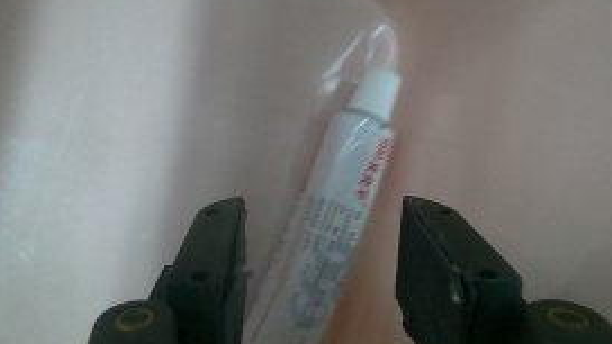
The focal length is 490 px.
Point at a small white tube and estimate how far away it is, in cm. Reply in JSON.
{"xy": [295, 302], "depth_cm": 16.8}
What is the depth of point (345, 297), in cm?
17.8
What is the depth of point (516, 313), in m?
0.07
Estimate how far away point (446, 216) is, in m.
0.09
